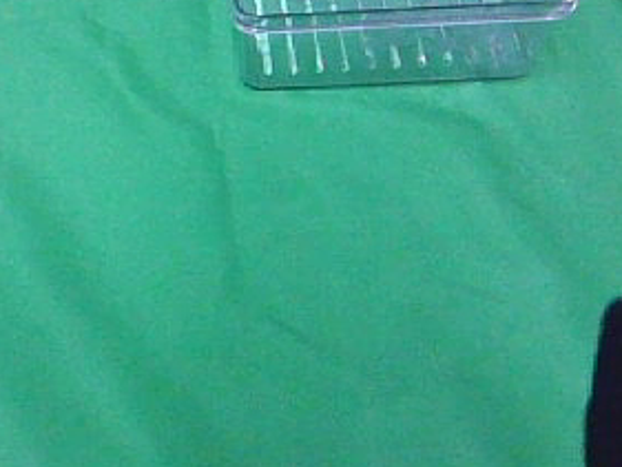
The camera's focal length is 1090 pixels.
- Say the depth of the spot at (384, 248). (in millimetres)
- The camera is 422 mm from the spot at (384, 248).
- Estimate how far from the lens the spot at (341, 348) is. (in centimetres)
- It's roughly 39.8 cm from the lens.
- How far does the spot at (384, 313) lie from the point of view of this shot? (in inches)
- Looks like 16.0 in.
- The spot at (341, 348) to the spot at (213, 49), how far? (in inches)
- About 5.8 in.
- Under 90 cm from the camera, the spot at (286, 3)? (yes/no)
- Yes
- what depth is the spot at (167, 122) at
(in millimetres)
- 444 mm from the camera.
